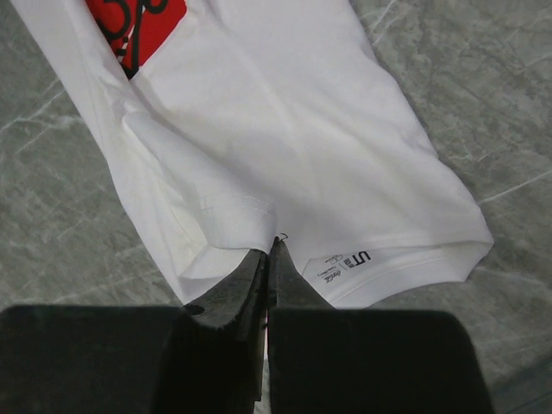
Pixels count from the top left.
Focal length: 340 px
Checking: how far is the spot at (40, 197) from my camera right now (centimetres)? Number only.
37.6
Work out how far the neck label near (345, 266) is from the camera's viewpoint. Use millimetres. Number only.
294
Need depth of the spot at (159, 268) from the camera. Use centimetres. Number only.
32.8
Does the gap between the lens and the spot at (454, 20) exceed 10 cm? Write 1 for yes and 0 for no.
1
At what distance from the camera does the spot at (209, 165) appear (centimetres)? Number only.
22.0
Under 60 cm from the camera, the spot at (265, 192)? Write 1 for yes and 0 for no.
1
